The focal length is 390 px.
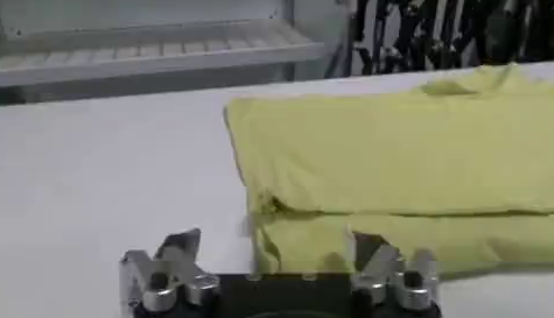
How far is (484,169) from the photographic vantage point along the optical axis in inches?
13.58

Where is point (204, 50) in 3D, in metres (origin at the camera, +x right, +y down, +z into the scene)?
(-0.190, -0.284, 0.988)

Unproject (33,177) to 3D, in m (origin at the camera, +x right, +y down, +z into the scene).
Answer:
(-0.214, 0.017, 0.323)

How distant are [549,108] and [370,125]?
21.8 centimetres

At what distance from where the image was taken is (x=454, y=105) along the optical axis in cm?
46.9

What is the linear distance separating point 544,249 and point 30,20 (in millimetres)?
1325

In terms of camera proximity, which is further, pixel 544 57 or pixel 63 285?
pixel 544 57

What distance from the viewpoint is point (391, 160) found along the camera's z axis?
358 mm

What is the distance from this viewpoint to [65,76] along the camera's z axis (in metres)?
0.86

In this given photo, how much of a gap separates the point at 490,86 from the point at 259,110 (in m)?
0.32

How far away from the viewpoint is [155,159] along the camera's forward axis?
1.164 ft

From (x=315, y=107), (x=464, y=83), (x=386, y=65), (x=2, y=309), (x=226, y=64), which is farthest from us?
(x=386, y=65)

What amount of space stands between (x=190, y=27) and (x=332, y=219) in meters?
1.08

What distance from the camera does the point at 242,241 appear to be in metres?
0.26

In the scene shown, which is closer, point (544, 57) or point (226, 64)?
point (226, 64)

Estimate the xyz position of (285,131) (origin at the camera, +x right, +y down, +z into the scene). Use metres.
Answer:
(0.008, -0.030, 0.406)

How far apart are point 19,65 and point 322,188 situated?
88.5 cm

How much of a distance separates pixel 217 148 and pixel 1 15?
1106 millimetres

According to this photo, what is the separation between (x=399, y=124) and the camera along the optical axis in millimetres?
423

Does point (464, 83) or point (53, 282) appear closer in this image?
point (53, 282)

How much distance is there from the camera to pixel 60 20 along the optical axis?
1.11 metres

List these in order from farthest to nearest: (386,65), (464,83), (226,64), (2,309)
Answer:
(386,65) → (226,64) → (464,83) → (2,309)

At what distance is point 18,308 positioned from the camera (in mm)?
207
